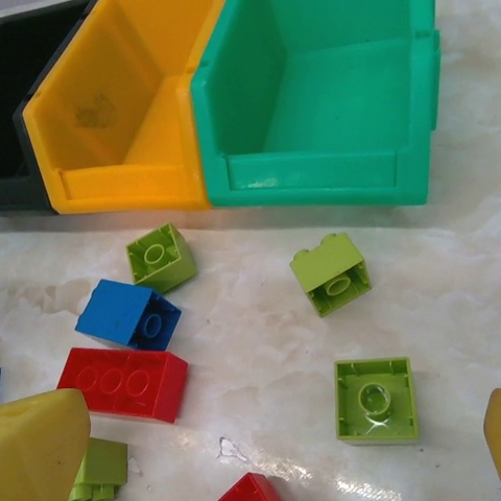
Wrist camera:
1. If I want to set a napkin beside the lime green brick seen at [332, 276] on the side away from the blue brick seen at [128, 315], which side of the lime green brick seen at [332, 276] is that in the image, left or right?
right
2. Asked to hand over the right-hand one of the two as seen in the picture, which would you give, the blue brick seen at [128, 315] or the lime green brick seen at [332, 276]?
the lime green brick
